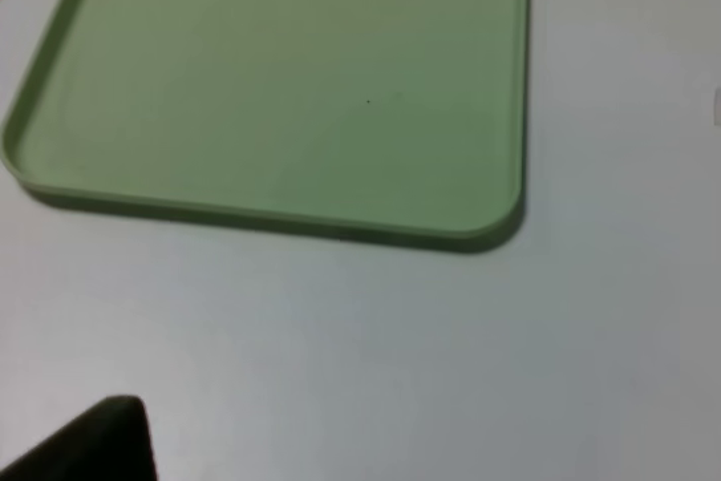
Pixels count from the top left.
- Does the tray located at [290, 77] lie on the left-hand or right-hand side of the gripper?
- Easy: left.
- How far is the tray located at [290, 77] from me, looking through this camera? (in mm)
- It's roughly 433mm from the lens.
